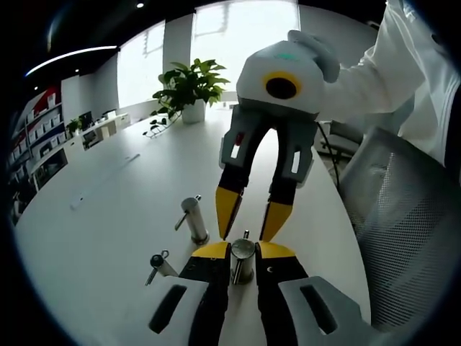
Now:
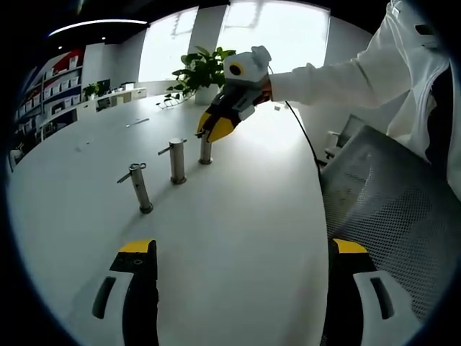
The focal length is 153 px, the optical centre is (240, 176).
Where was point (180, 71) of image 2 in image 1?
[160, 93]
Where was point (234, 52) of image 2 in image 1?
[214, 61]
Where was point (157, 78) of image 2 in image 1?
[137, 101]
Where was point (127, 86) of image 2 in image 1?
[109, 114]
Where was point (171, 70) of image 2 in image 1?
[150, 92]
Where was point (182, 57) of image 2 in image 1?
[159, 76]
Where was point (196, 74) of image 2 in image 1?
[178, 93]
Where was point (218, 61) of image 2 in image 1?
[198, 74]
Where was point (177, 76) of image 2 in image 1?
[159, 99]
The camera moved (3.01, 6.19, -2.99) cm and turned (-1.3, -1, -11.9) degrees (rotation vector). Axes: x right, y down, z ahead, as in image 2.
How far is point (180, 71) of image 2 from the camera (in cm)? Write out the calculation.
Match in image 1: (160, 93)
Lens distortion: too large to triangulate
Depth by eye: about 62.7 cm
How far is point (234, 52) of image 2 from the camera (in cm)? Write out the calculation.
Match in image 1: (214, 61)
Lens distortion: too large to triangulate
Depth by eye: about 61.4 cm
